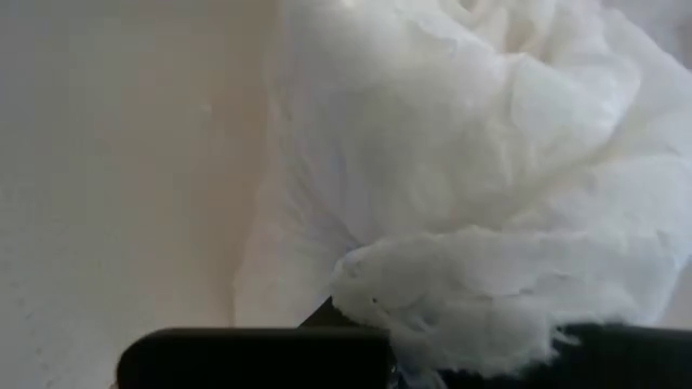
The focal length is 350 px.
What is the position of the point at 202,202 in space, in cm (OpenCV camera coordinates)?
(-10.9, 0.4, 25.6)

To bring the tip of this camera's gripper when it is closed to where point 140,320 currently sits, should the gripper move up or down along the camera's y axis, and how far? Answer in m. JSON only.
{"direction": "down", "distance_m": 0.073}

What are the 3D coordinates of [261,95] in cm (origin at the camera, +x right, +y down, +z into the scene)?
(-6.5, -7.3, 25.4)

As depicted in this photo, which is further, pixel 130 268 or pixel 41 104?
pixel 130 268

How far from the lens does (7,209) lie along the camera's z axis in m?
0.221

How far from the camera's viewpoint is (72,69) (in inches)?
8.55

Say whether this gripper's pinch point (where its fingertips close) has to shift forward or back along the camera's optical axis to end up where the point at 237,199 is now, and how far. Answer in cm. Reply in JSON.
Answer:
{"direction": "forward", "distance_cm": 15.3}

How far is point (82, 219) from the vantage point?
0.235 metres

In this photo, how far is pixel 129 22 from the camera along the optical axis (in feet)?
0.723

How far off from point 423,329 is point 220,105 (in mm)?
226

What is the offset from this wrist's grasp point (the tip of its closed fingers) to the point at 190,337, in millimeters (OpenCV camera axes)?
(-27, -4, -74)

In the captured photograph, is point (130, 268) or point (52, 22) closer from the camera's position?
point (52, 22)

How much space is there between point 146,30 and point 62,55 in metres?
0.051

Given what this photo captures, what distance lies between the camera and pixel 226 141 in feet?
0.828

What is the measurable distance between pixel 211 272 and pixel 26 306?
0.118 m

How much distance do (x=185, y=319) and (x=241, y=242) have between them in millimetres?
73

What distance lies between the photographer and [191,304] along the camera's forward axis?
26.8cm

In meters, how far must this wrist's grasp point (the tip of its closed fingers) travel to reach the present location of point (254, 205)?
0.179

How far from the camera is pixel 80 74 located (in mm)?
219

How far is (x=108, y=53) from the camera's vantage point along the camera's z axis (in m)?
0.221

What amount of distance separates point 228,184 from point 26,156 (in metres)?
0.122

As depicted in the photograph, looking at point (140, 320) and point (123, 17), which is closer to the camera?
point (123, 17)

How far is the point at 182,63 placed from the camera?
0.234 m

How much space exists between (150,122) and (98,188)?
2.21 inches

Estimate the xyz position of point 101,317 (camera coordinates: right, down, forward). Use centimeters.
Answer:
(-18.0, 8.7, 25.0)
